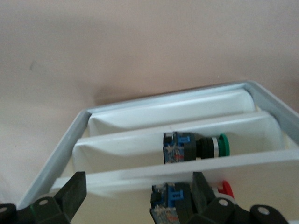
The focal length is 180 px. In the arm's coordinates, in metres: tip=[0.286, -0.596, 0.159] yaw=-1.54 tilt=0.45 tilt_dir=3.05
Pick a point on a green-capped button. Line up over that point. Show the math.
Green-capped button: pixel (196, 147)
Where the gripper would land: (141, 171)
Offset right in the image ≈ 0.061 m
Offset up in the image ≈ -0.007 m, after correcting for the viewing angle (in raw pixels, the point is above the landing spot)
Image right, in the arm's axes = (cos(yaw), sin(yaw)) = (cos(-1.54), sin(-1.54)) = (0.031, -1.000)
Image up, in the arm's axes = (-sin(yaw), cos(yaw)) = (1.000, 0.031)
Move = offset right * image right + offset up * image up = 0.061 * (0.031, -1.000) + (-0.007) * (1.000, 0.031) = (-0.005, -0.061) m
Goal = tip + move = (0.286, -0.596) + (-0.005, -0.061) = (0.281, -0.657) m
Distance to move = sqrt((-0.005)^2 + (-0.061)^2) = 0.061 m
Already lined up (within 0.02 m)? 0.061 >= 0.02, so no
